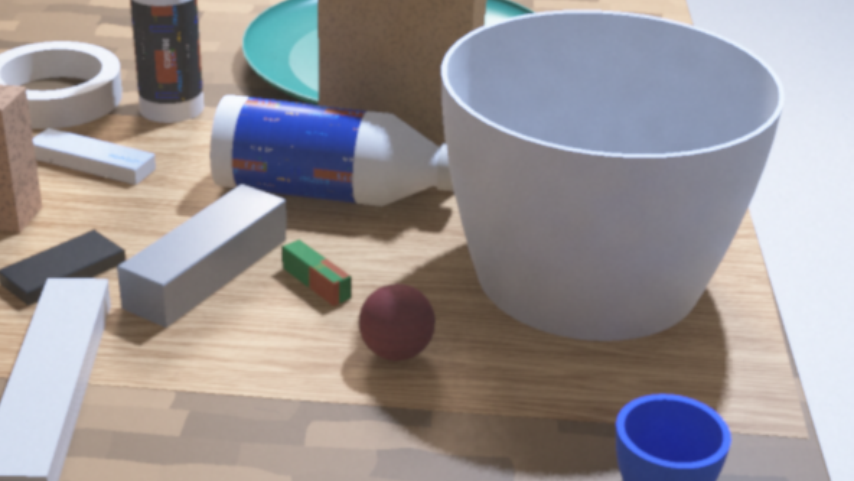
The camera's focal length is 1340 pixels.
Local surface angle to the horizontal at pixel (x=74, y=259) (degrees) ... 0°
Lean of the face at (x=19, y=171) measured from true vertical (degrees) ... 0°
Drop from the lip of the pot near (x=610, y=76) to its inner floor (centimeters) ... 12.7 cm
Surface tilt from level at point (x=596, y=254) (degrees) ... 78°
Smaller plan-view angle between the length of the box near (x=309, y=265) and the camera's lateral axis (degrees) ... 49°
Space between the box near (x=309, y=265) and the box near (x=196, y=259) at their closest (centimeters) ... 1.7 cm
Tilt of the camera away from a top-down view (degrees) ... 58°
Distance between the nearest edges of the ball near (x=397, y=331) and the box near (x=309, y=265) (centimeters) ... 3.6 cm
